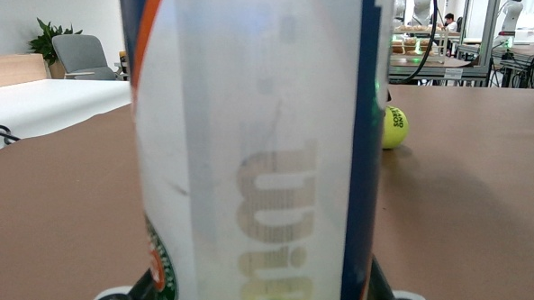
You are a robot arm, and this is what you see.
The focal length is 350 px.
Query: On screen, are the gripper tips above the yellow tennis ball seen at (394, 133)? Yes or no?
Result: no
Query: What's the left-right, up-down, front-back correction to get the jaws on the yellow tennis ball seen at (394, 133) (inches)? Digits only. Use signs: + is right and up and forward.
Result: 6.3, 1.9, 13.7
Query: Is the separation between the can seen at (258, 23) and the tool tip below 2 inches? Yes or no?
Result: no
